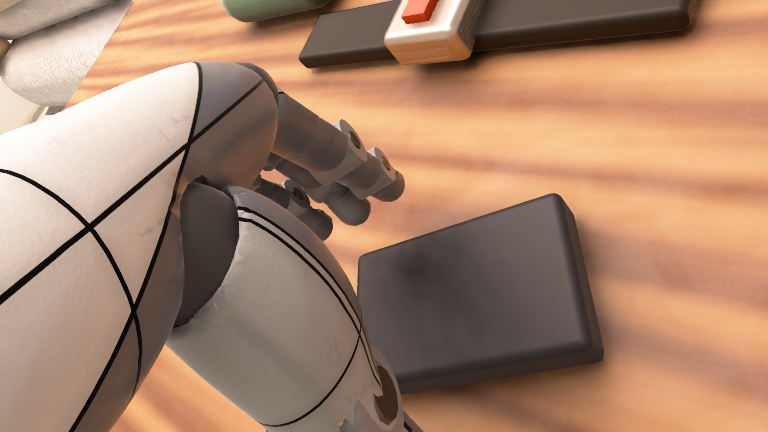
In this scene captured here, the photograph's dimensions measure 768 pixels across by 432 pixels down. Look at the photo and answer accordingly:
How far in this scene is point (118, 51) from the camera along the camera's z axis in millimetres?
722

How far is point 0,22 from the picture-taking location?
2.282m

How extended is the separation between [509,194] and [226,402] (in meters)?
0.189

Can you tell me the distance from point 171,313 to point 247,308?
0.043ft

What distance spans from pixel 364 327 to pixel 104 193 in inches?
2.16

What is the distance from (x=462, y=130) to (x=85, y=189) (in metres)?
0.236

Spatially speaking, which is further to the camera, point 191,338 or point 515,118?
point 515,118

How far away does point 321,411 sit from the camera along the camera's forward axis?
99 mm

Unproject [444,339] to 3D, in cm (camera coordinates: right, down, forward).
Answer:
(2.4, 4.8, 20.8)

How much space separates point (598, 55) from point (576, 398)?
0.161 m

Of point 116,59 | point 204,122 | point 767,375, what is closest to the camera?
point 204,122

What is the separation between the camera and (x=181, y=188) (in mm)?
83

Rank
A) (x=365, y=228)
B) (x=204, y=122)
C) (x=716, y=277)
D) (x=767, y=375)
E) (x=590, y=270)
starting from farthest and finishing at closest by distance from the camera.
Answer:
(x=365, y=228)
(x=590, y=270)
(x=716, y=277)
(x=767, y=375)
(x=204, y=122)

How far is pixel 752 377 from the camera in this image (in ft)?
0.542

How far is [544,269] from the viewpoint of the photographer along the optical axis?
0.197 meters

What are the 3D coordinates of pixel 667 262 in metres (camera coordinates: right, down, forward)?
(0.104, 0.017, 0.195)

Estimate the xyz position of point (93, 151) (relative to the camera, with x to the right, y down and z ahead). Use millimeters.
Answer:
(-40, -9, 73)

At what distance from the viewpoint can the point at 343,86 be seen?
0.370 m

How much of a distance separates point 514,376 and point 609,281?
0.052 metres

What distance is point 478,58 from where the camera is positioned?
11.97 inches

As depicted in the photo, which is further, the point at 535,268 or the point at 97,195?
the point at 535,268

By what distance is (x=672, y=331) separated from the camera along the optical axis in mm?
184

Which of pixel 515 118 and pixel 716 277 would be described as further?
pixel 515 118
